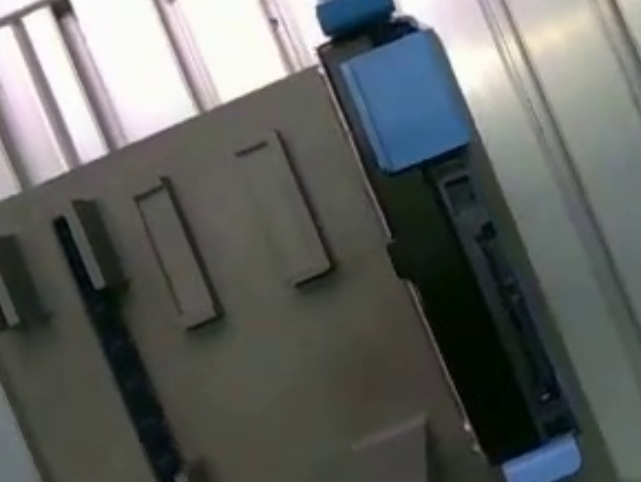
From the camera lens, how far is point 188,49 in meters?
0.360

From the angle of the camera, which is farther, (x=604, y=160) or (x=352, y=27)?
(x=604, y=160)

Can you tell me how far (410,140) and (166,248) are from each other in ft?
0.573

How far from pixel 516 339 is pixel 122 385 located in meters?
0.185

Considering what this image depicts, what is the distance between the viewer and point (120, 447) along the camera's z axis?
355 mm

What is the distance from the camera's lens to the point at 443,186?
0.190 metres

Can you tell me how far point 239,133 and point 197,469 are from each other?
13.3 cm

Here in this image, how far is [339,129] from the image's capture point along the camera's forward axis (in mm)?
339

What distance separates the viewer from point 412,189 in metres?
0.191

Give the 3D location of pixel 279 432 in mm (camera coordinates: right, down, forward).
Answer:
(-16, 75, 348)

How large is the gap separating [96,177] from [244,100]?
0.066 meters

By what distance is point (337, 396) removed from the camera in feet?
1.130

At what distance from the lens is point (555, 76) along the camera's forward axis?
33.9 cm

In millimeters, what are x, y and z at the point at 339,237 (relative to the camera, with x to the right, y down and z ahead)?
(8, -1, 341)

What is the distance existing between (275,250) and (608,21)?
159 mm

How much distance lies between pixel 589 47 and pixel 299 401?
17.9 cm

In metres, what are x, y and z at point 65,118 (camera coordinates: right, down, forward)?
(-0.103, -0.050, 0.362)

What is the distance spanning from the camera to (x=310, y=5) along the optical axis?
1.146 feet

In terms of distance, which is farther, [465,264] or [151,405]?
[151,405]

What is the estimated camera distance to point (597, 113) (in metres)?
0.337

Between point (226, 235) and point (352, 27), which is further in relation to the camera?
point (226, 235)
